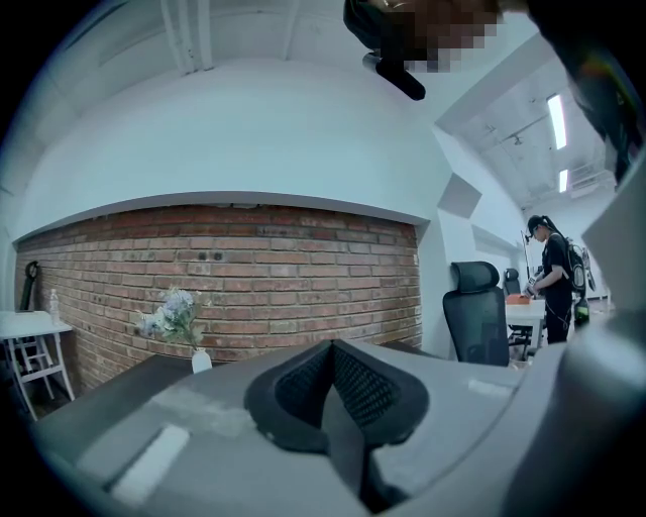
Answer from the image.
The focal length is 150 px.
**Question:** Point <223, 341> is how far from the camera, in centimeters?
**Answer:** 49.6 cm.

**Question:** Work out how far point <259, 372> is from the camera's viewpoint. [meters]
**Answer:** 0.061 m.

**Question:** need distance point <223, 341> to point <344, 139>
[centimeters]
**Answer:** 106.3 cm.

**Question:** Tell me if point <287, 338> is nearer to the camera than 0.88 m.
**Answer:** Yes.

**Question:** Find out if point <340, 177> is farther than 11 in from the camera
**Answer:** Yes.

